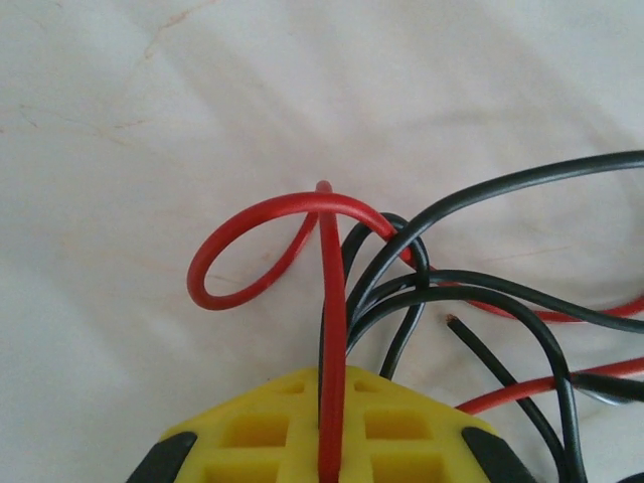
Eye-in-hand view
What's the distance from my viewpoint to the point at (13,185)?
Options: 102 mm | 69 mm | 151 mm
102 mm
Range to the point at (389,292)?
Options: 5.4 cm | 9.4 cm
9.4 cm
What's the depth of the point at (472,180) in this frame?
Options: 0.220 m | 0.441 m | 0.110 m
0.110 m
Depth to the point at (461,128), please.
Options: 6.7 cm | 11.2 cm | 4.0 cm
11.2 cm
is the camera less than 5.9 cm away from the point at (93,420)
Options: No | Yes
No
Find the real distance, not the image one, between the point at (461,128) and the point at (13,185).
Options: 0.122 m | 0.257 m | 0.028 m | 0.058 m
0.122 m
